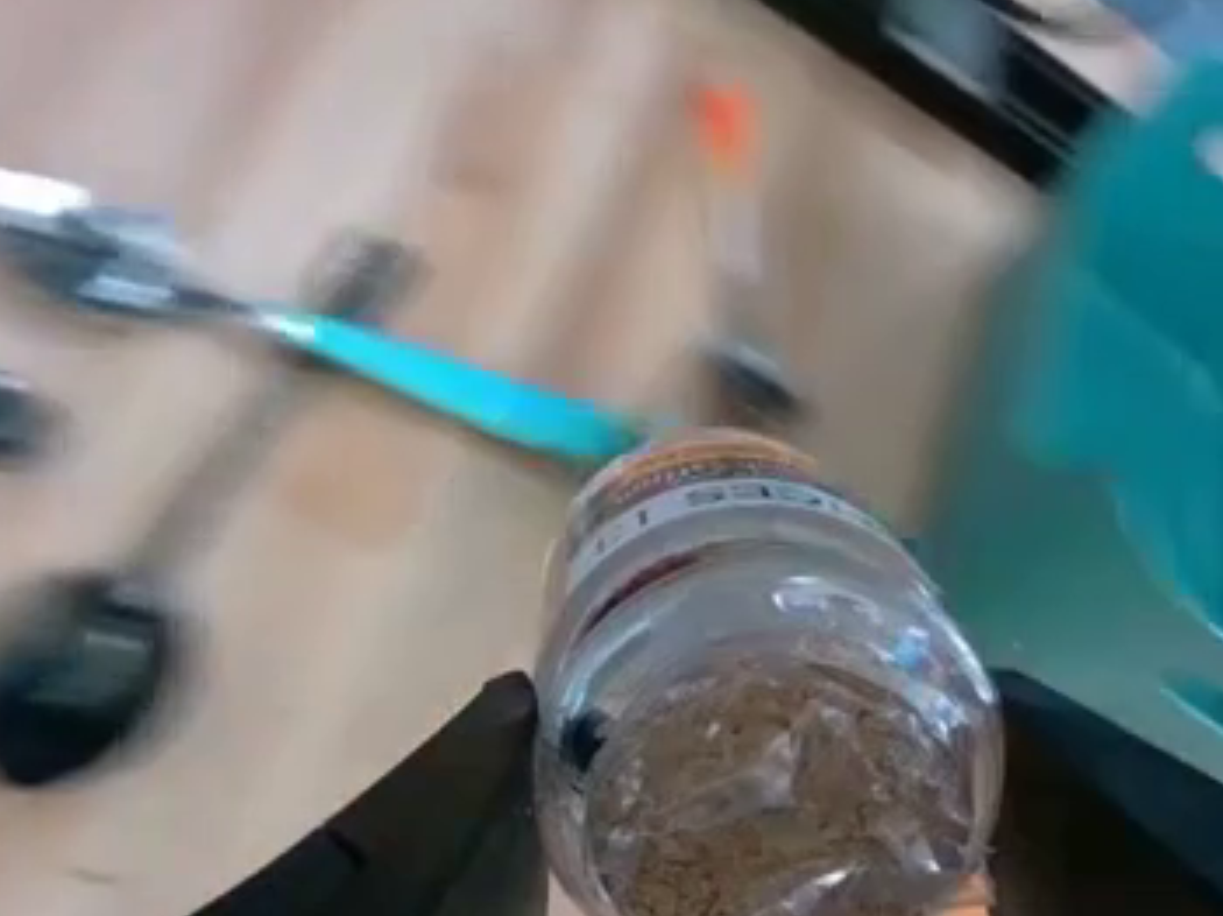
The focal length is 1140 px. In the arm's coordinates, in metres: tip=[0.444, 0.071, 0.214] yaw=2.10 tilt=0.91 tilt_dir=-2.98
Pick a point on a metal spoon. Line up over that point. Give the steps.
Metal spoon: pixel (92, 652)
Spot straight below the gripper: (782, 737)
Offset right in the image ≈ -0.073 m
Offset up in the image ≈ 0.066 m
Image right, in the arm's axes = (cos(yaw), sin(yaw)) = (cos(2.10), sin(2.10)) = (-0.505, 0.863)
Image up, in the arm's axes = (-sin(yaw), cos(yaw)) = (-0.863, -0.505)
Move = offset right * image right + offset up * image up = -0.073 * (-0.505, 0.863) + 0.066 * (-0.863, -0.505) = (-0.020, -0.096) m
Goal = tip + move = (0.444, 0.071) + (-0.020, -0.096) = (0.424, -0.025) m
Distance to move = sqrt((-0.020)^2 + (-0.096)^2) = 0.098 m
Lined up to begin with (within 0.02 m)? 0.098 >= 0.02, so no
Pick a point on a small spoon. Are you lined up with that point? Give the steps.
Small spoon: pixel (92, 253)
Spot straight below the gripper: (782, 737)
Offset right in the image ≈ -0.097 m
Offset up in the image ≈ 0.178 m
Image right, in the arm's axes = (cos(yaw), sin(yaw)) = (cos(2.10), sin(2.10)) = (-0.505, 0.863)
Image up, in the arm's axes = (-sin(yaw), cos(yaw)) = (-0.863, -0.505)
Move = offset right * image right + offset up * image up = -0.097 * (-0.505, 0.863) + 0.178 * (-0.863, -0.505) = (-0.105, -0.174) m
Goal = tip + move = (0.444, 0.071) + (-0.105, -0.174) = (0.339, -0.103) m
Distance to move = sqrt((-0.105)^2 + (-0.174)^2) = 0.203 m
Lined up (within 0.02 m)? 0.203 >= 0.02, so no
